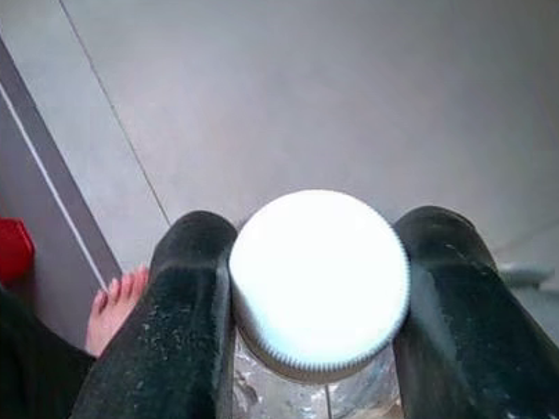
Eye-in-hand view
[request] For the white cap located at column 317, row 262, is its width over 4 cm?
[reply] No
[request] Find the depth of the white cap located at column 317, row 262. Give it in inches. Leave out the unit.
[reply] 3
